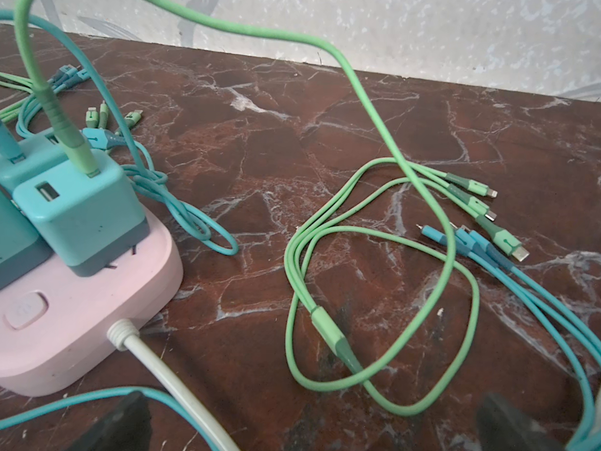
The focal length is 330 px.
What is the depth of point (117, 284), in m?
0.17
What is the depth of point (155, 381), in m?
0.17
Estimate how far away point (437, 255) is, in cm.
21.7
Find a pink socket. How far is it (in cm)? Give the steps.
Location: (56, 329)
Edges: (49, 258), (92, 367)
Size in the image = √((92 - 49)² + (367 - 258)²) = 117 px
True size ≈ 5.7 cm
Depth = focal length × true size / size in the image = 330 × 5.7 / 117 = 16.1 cm
